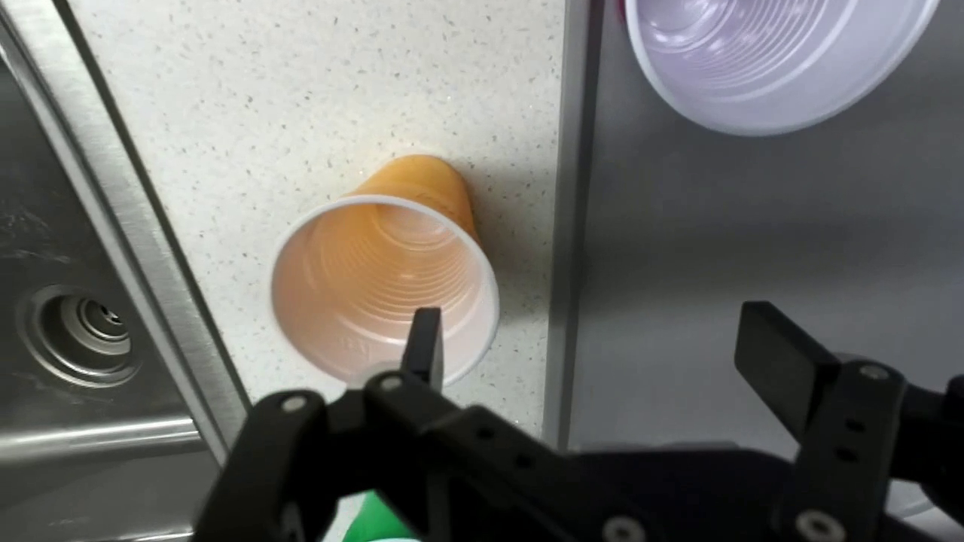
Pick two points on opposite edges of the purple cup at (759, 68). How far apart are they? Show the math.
Physical size ≈ 7.8 cm
Edge pixels: (641, 68), (895, 68)
Size in pixels = 895 - 641 = 254 px
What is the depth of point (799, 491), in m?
0.075
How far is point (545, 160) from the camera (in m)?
0.310
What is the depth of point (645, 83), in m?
0.287
